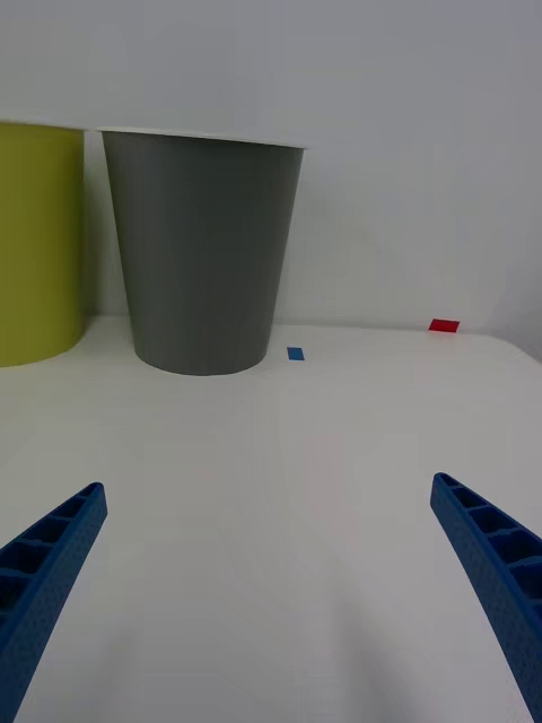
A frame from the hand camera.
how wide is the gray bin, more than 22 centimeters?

No

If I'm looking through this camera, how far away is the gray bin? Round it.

About 40 centimeters

